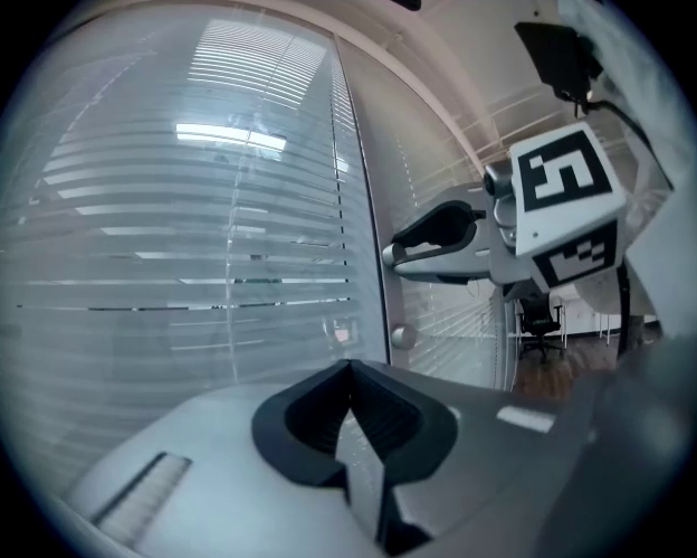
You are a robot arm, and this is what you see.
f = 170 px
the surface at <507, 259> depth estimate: 9.7 cm
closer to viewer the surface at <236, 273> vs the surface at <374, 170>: the surface at <236, 273>
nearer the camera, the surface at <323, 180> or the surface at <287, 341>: the surface at <287, 341>
